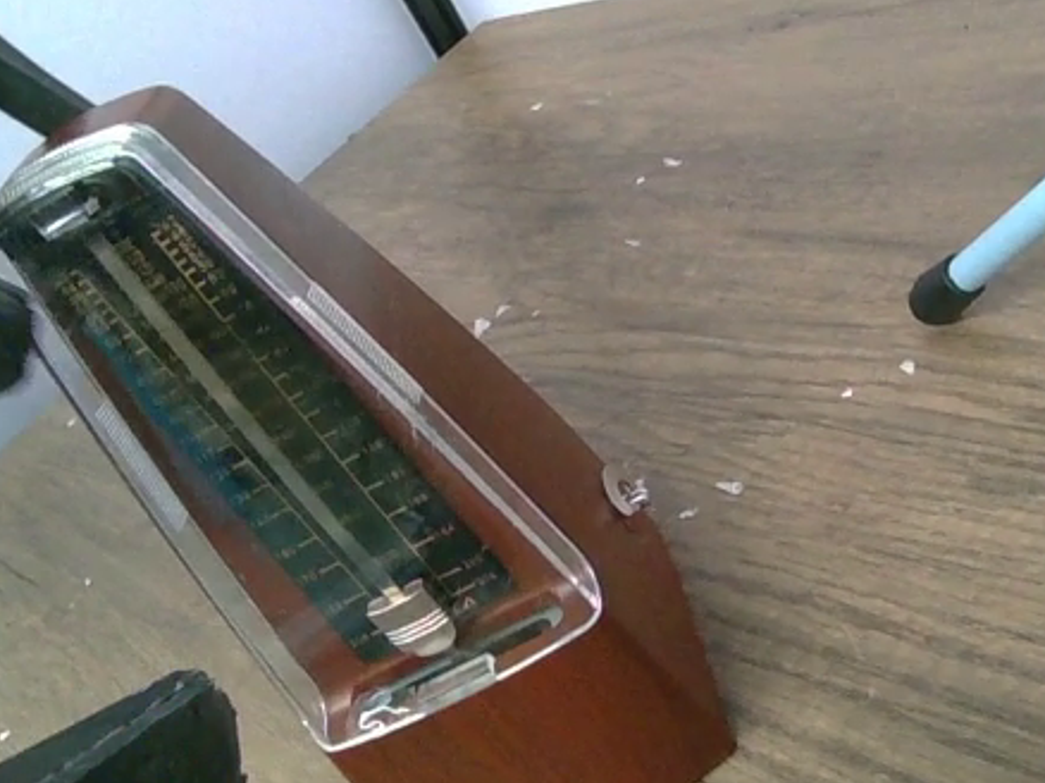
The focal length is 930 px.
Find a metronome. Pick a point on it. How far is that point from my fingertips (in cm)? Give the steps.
Where the fingertips would meet: at (676, 732), depth ≈ 9.5 cm
Metronome: at (440, 574), depth ≈ 20.4 cm
Forward = object depth - fingertip depth = 20.4 - 9.5 = 10.9 cm
Right of the fingertips ≈ -5.0 cm
Down from the fingertips ≈ 0.5 cm
Straight-line distance = √(forward² + right² + down²) = √(10.9² + (-5.0)² + 0.5²) = 12.0 cm
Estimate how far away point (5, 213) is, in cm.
15.8
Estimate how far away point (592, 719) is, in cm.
22.4
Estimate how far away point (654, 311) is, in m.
0.41
